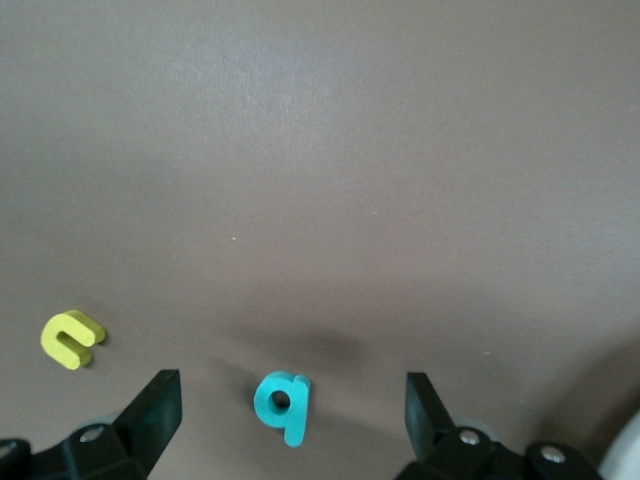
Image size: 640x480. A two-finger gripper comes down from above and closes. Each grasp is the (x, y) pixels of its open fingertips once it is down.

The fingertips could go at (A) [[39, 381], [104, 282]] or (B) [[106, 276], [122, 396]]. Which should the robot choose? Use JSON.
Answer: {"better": "A", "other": "slips"}

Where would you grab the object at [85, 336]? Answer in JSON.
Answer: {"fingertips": [[38, 308], [113, 364]]}

